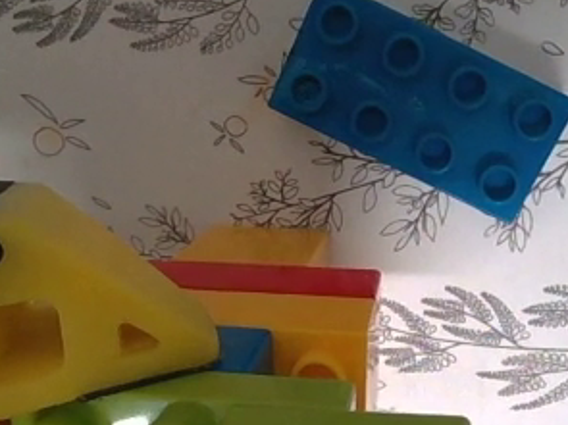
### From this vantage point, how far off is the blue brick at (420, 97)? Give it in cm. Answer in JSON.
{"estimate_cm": 16.9}

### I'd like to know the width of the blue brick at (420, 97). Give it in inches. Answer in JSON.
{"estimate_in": 1.2}

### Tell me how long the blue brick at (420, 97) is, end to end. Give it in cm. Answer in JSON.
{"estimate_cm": 6.3}

